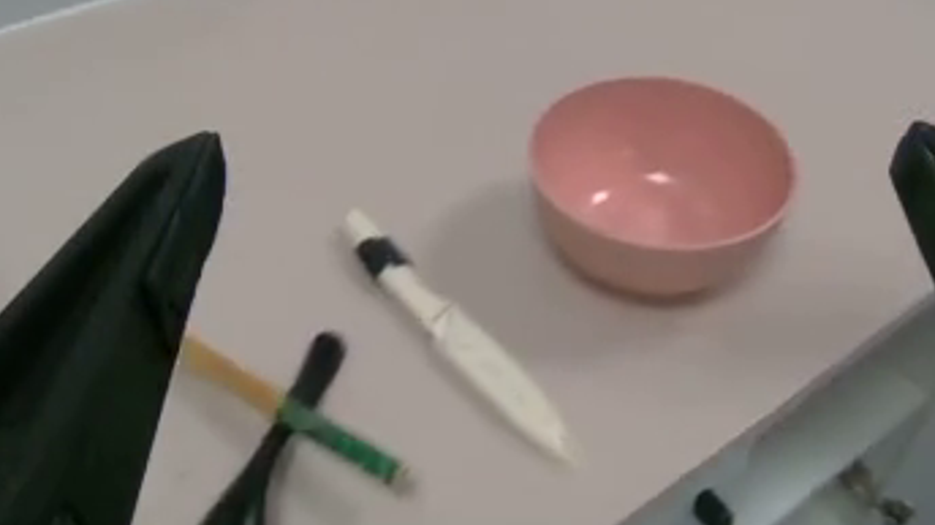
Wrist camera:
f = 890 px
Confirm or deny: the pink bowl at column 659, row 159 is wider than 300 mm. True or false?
false
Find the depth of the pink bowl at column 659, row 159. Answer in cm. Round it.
The pink bowl at column 659, row 159 lies at roughly 55 cm from the camera.
